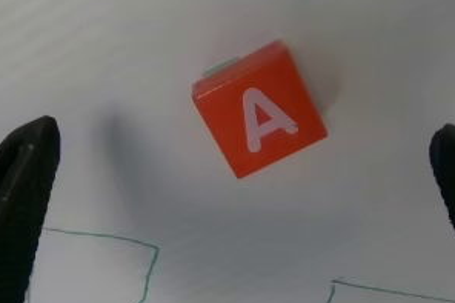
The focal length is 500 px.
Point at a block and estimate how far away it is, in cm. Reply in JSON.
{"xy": [251, 97], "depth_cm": 13.9}
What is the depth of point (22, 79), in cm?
15.1
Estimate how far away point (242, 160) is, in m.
0.146
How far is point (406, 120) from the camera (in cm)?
15.8
